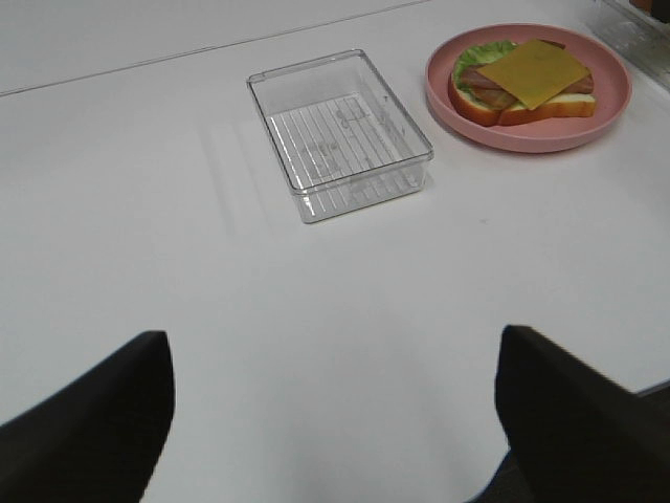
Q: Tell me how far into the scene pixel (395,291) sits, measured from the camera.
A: 42 cm
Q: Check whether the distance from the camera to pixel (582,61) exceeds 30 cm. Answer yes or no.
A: yes
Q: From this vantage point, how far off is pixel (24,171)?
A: 54 cm
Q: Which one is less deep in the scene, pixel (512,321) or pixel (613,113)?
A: pixel (512,321)
